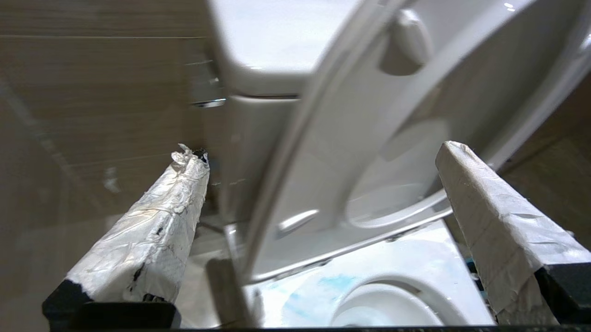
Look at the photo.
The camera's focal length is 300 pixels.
Quick one: depth of the spot at column 97, row 21?
=> About 39.3 centimeters.
For the spot at column 315, row 286 and the spot at column 219, row 68, whose distance to the camera is larger?
=> The spot at column 315, row 286.
What's the depth to the spot at column 461, row 290?
=> About 51.3 centimeters.
Find the depth of the spot at column 250, row 281.
=> About 42.9 centimeters.
Depth of the spot at column 123, row 13 from the viewer?
=> About 39.5 centimeters.
Please report the distance between the lens and the spot at column 51, row 88.
=> About 44.7 centimeters.
